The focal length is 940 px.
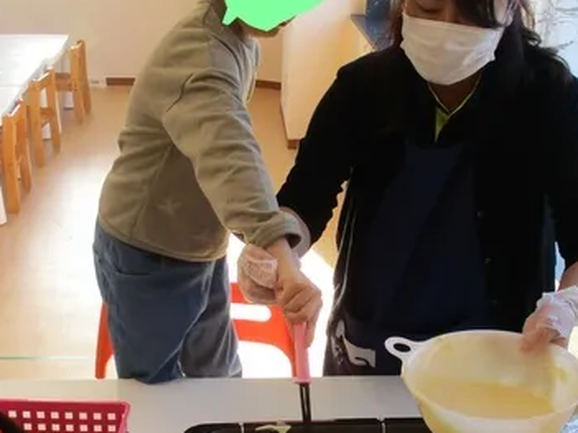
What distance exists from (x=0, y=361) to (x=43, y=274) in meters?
0.70

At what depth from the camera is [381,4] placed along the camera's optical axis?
4.73 m

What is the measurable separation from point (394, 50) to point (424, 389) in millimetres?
540

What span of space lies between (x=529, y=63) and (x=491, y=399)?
519 mm

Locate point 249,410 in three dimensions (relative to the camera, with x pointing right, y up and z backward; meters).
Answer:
(-0.06, -0.28, -1.35)

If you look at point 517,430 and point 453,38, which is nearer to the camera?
point 517,430

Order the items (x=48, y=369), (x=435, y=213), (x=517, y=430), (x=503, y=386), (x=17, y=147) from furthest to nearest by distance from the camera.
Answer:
(x=17, y=147)
(x=48, y=369)
(x=435, y=213)
(x=503, y=386)
(x=517, y=430)

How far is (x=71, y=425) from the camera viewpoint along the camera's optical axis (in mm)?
1235

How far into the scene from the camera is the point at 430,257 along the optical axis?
1431 mm

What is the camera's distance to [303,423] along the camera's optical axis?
4.03ft

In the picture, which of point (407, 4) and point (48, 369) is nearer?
point (407, 4)

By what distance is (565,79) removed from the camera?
140 cm

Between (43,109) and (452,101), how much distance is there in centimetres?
406

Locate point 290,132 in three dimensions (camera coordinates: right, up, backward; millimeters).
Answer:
(7, 456, -5160)

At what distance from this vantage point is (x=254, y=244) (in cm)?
123

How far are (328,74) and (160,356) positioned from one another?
3.58 meters

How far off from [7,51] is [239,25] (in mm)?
3777

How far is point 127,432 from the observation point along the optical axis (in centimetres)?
125

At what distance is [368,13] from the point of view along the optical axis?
4779mm

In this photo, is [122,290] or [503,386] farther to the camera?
[122,290]

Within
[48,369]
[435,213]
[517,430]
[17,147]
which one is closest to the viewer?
[517,430]

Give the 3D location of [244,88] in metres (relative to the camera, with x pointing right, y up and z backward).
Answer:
(-0.07, 0.19, -1.38)

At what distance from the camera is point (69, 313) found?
3305mm
